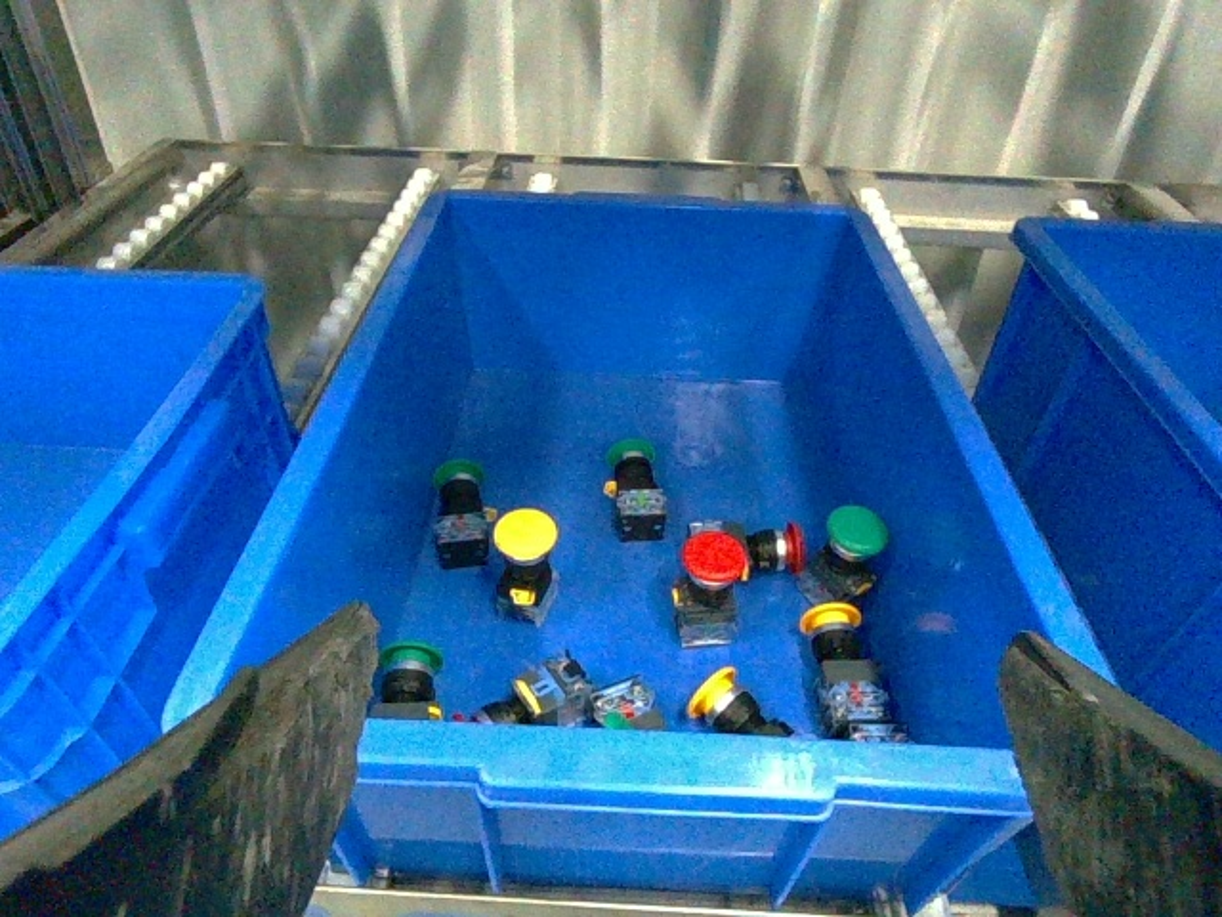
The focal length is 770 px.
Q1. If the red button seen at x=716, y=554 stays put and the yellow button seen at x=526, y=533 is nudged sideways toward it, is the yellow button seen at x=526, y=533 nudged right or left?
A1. right

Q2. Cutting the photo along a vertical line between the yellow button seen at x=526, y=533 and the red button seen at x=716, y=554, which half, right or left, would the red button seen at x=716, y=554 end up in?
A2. right

